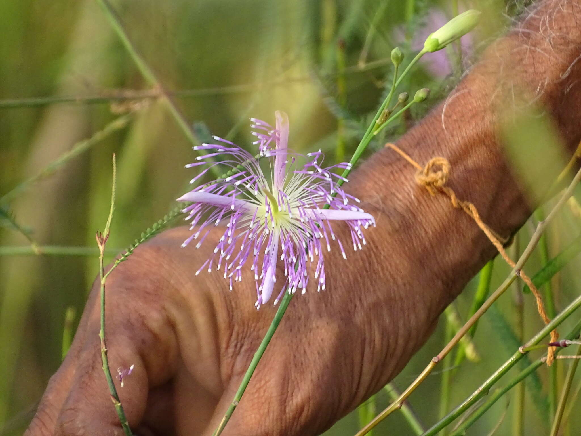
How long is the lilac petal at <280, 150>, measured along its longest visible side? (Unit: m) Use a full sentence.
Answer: The longest visible dimension of the lilac petal at <280, 150> is 0.028 m.
